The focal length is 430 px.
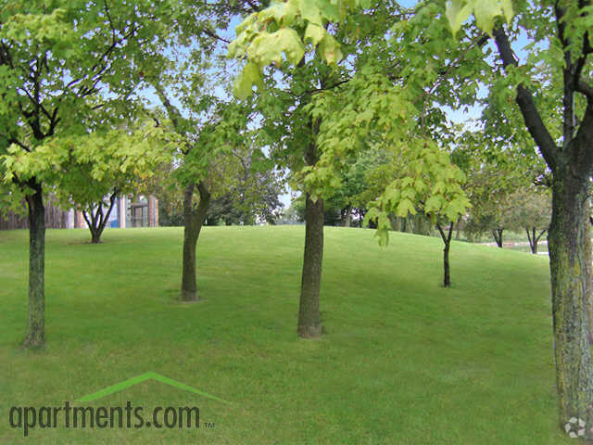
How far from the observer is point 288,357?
29.4 feet

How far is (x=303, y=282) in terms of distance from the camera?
10.2 meters

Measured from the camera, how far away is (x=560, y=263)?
19.7 ft

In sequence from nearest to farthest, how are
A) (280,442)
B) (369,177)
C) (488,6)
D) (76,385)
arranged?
(488,6)
(280,442)
(76,385)
(369,177)

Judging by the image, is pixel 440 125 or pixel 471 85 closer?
pixel 471 85

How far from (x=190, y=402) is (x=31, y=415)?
89.9 inches

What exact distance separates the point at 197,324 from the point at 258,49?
31.9ft

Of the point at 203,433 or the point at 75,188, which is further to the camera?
the point at 75,188

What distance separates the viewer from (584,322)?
19.3 ft

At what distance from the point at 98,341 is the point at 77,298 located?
3.81 m

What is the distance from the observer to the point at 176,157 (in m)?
7.46

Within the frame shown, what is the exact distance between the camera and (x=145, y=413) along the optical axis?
653cm

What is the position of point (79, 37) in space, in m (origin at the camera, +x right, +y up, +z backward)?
(-3.72, 3.16, -7.38)

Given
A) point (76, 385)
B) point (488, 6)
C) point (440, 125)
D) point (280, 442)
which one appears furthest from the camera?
point (440, 125)

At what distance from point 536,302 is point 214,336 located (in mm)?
13196

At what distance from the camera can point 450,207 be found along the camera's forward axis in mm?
4207

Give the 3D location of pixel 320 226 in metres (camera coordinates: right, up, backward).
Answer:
(0.56, -0.10, -10.18)

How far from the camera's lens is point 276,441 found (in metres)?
5.93

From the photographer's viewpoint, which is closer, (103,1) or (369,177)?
(103,1)

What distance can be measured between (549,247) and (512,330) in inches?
300

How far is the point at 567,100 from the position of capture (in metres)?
6.25

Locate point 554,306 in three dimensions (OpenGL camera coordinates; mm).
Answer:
(3656, -1188, -6113)

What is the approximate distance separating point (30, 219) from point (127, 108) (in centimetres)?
300
